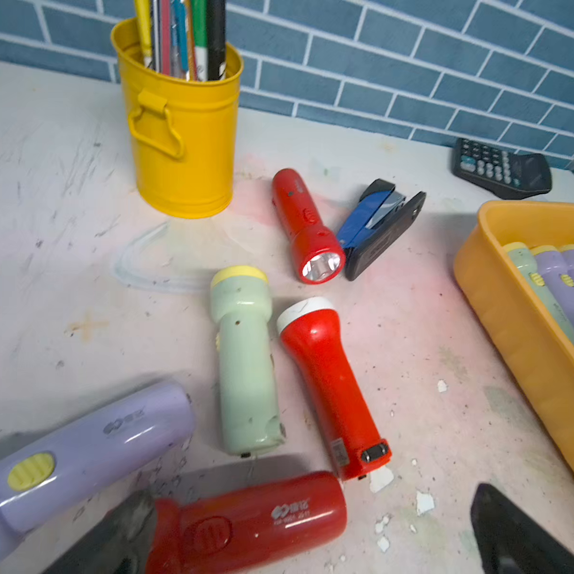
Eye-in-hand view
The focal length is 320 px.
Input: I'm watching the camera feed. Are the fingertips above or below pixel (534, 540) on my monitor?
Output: above
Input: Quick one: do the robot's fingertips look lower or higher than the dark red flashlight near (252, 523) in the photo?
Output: higher
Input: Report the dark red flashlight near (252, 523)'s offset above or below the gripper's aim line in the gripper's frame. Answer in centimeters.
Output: down: 7.5 centimeters
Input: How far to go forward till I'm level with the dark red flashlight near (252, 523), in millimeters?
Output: about 36 millimeters
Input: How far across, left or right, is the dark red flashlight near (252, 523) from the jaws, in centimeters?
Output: left: 3.0 centimeters
